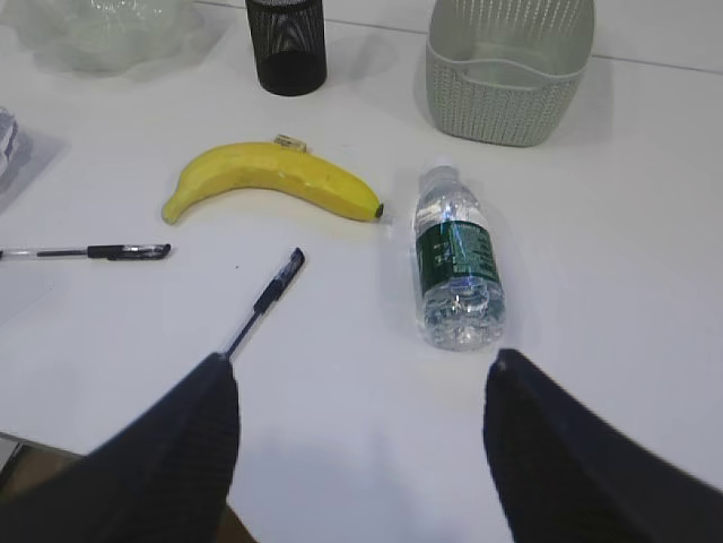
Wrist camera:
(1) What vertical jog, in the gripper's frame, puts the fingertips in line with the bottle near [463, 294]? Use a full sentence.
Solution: For the arm to point straight at the bottle near [463, 294], its up/down shift in the gripper's frame is 11.7 centimeters down.
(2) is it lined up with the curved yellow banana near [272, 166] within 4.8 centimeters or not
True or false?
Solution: false
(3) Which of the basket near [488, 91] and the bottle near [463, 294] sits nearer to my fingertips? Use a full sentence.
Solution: Among the basket near [488, 91] and the bottle near [463, 294], the end effector's fingertips are closer to the bottle.
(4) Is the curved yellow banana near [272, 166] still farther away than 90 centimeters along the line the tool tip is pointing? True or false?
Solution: false
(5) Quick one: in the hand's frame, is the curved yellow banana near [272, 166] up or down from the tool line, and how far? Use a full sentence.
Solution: The up/down offset of the curved yellow banana near [272, 166] from the tool axis, in the tool frame, is 6.7 centimeters down.
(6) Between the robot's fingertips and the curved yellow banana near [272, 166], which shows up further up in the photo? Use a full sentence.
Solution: The curved yellow banana near [272, 166] is further up in the photo.
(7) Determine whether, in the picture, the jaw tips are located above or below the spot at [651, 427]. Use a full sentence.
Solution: In the picture, the jaw tips are above the spot at [651, 427].
